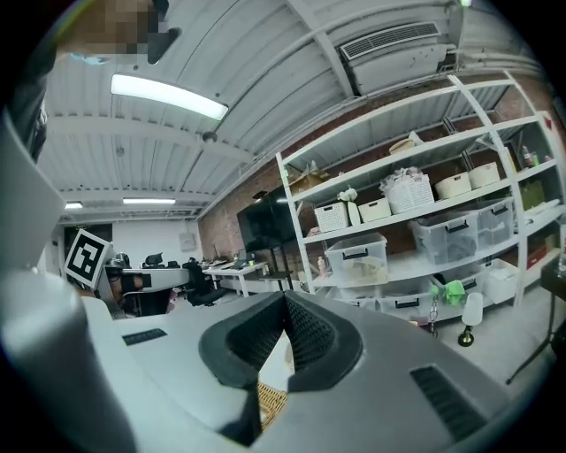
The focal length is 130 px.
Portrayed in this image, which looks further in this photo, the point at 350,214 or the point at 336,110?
the point at 336,110

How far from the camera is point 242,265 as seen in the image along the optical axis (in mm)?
2136

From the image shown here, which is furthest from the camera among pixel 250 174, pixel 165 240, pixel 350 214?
pixel 165 240

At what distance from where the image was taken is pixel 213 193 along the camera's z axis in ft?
12.02

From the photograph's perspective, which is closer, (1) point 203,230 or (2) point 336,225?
(2) point 336,225

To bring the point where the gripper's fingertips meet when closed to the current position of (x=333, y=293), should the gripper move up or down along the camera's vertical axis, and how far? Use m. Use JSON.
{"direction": "down", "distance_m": 0.593}

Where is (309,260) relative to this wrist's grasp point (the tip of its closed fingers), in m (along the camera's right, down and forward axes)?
(0.397, 0.454, 1.825)

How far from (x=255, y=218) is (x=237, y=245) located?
1.37 meters

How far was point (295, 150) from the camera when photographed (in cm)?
197.1

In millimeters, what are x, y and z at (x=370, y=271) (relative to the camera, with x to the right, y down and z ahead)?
(585, 301, 782)

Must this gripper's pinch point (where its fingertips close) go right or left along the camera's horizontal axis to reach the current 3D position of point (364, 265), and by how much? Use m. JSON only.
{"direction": "right", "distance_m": 0.550}

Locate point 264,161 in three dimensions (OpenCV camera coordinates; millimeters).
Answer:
(-338, -1171, 2269)

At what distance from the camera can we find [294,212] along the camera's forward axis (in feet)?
4.25

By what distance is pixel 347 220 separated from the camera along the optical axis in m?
1.09

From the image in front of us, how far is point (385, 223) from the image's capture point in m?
0.83

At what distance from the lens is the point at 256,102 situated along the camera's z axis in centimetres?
140.3

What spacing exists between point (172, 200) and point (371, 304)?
3877 millimetres

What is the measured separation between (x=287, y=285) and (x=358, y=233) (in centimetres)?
139.6

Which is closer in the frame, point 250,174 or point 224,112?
point 224,112

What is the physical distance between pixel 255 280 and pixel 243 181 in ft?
6.91

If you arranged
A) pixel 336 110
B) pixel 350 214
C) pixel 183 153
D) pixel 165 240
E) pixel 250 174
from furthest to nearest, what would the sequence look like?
pixel 165 240 → pixel 250 174 → pixel 183 153 → pixel 336 110 → pixel 350 214

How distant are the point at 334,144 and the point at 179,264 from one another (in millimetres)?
5312

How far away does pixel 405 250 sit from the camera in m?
1.17

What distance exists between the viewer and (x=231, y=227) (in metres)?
3.12

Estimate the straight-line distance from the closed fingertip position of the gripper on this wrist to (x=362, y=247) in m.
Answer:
0.86

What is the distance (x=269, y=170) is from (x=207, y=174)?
1527 mm

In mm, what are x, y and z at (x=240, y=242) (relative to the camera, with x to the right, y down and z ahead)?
(-951, 370, 2903)
